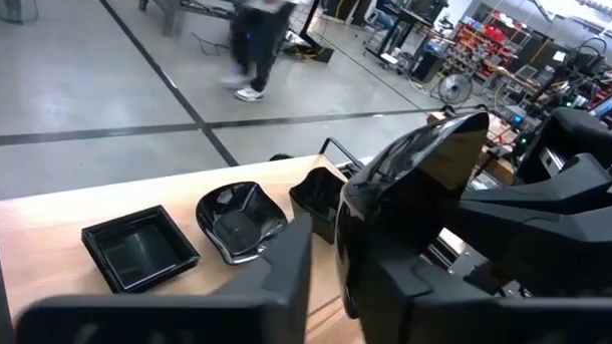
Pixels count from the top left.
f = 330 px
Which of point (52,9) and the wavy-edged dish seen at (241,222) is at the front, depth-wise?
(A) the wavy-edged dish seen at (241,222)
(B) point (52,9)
(A)
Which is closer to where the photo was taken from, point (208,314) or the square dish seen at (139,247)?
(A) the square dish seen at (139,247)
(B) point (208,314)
(B)
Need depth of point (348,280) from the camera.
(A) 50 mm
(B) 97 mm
(B)
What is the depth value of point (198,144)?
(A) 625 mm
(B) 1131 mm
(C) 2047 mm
(C)
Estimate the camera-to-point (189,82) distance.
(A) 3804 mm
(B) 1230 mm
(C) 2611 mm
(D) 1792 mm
(C)
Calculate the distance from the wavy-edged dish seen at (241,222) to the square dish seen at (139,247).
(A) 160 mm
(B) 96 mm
(B)
